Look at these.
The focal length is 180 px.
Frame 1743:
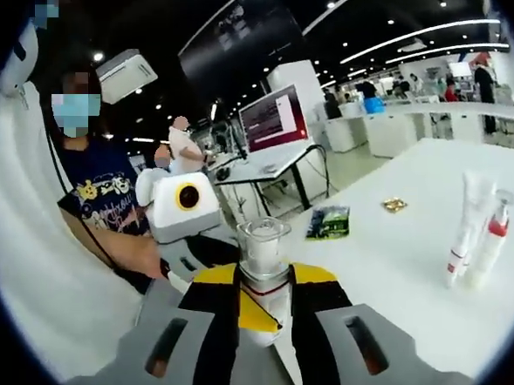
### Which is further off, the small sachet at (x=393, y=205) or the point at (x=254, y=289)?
the small sachet at (x=393, y=205)

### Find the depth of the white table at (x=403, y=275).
0.8 feet

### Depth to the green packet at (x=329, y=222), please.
1.6 feet

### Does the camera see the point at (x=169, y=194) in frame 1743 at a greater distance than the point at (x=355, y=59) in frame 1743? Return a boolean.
false

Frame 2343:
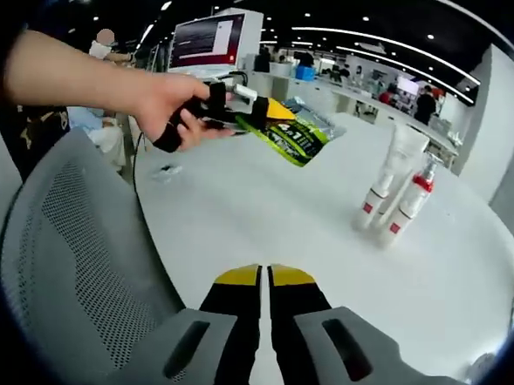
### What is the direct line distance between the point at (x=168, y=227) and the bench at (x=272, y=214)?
0.6 feet

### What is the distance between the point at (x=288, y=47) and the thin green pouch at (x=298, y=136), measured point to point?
20.0 feet

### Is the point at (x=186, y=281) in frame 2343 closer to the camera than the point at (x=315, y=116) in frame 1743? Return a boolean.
true

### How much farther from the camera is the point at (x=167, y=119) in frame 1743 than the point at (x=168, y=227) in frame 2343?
13.7 feet

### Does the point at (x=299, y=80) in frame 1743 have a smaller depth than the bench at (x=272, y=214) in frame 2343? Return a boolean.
false

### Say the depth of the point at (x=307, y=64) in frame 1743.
13.0 feet

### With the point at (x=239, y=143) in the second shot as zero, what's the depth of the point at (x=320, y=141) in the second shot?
-0.8 feet

